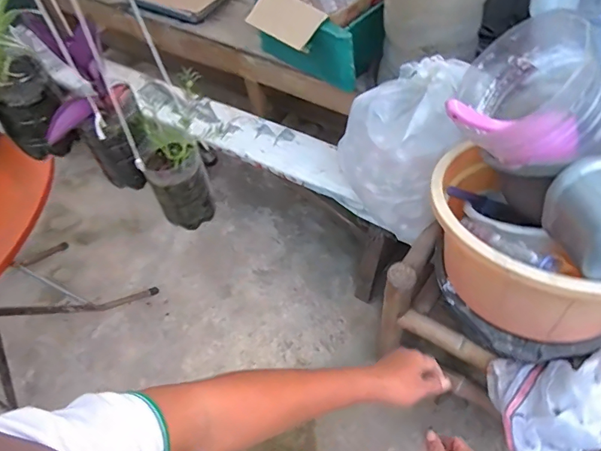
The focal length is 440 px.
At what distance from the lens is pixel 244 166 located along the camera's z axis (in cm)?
185.7

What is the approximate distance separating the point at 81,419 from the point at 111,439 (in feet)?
0.076

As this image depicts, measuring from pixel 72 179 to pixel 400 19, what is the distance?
1630mm

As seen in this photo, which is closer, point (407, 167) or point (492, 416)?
point (407, 167)

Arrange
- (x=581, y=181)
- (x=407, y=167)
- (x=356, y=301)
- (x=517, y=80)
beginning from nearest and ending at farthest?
(x=581, y=181), (x=517, y=80), (x=407, y=167), (x=356, y=301)

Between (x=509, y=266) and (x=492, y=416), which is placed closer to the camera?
(x=509, y=266)

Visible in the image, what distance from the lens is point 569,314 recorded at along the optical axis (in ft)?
2.450

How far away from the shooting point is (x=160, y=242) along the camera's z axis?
5.795 ft

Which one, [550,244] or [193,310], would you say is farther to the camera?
[193,310]

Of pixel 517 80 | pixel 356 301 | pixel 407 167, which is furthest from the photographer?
pixel 356 301

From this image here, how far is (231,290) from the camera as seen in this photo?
1.580 m

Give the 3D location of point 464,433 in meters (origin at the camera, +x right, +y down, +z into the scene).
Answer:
(0.506, 0.641, 1.246)

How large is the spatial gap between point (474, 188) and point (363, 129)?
305 millimetres

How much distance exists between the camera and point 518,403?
3.004 ft

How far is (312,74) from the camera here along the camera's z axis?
1.441m

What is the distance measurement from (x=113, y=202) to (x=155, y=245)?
278mm

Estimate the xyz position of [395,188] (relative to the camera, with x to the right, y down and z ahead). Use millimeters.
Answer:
(235, -88, 1058)

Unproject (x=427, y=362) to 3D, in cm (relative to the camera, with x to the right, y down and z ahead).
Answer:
(16.2, 17.4, 52.9)

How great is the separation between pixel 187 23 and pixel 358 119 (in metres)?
0.904

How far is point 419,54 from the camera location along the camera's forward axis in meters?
1.143

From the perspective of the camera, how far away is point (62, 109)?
1.481 feet

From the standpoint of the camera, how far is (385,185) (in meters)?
1.074

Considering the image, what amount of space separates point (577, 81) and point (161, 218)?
58.62 inches
